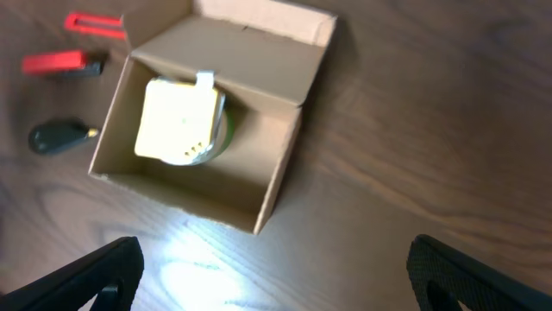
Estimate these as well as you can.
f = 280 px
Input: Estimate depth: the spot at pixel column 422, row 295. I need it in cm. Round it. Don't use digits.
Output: nine centimetres
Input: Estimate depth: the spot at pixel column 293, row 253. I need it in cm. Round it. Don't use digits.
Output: thirty-six centimetres
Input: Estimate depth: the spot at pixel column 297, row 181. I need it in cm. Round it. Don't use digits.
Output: thirty-seven centimetres
